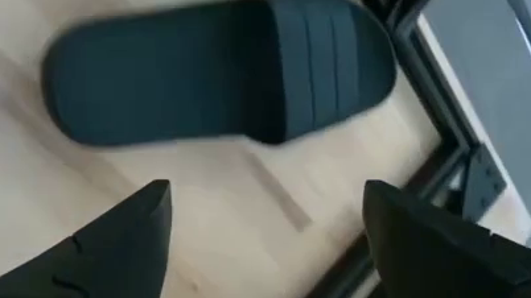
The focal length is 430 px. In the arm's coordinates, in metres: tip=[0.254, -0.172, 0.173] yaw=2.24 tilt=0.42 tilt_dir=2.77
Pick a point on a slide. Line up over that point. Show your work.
Slide: pixel (215, 67)
Spot straight below the gripper: (160, 118)
Offset right in the picture ≈ 0.035 m
Offset up in the picture ≈ 0.030 m
Picture right, in the arm's axes = (cos(yaw), sin(yaw)) = (cos(2.24), sin(2.24)) = (-0.620, 0.784)
Picture up, in the arm's axes = (-sin(yaw), cos(yaw)) = (-0.784, -0.620)
Move = offset right × picture right + offset up × picture up = 0.035 × (-0.620, 0.784) + 0.030 × (-0.784, -0.620) = (-0.045, 0.009) m
Target = tip + move = (0.254, -0.172) + (-0.045, 0.009) = (0.209, -0.163) m
Length of the move = √((-0.045)² + 0.009²) = 0.046 m
Already lined up (within 0.02 m)? 0.046 ≥ 0.02, so no
